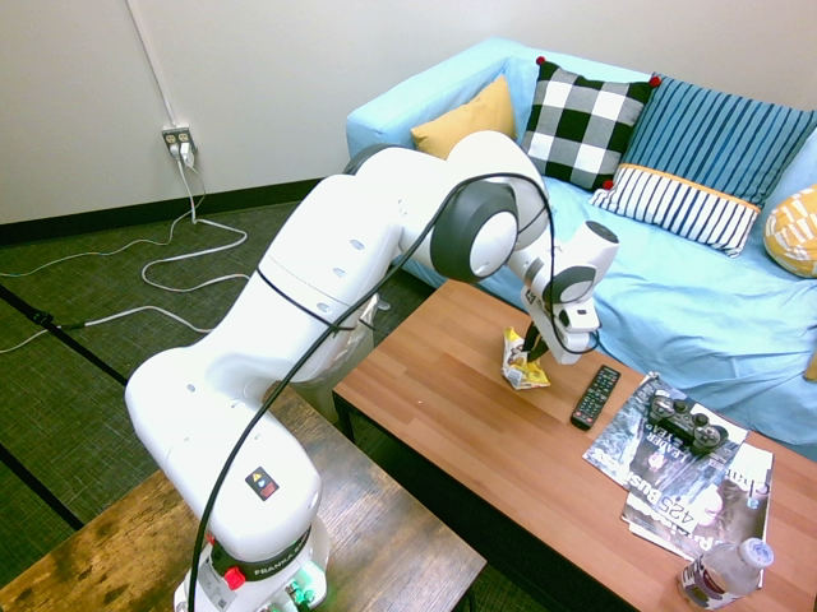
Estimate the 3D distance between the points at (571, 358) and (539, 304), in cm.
13.4
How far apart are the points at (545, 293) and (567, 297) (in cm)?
4.0
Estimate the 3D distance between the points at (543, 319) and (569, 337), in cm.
9.8
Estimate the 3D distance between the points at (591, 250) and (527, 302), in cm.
24.5
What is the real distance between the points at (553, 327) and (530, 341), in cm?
10.4
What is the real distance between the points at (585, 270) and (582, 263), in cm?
1.3
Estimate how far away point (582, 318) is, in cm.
91.2
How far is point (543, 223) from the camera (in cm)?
62.1
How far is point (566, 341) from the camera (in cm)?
92.2
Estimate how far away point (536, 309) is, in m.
1.02
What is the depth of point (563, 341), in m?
0.94
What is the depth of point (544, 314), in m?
1.00
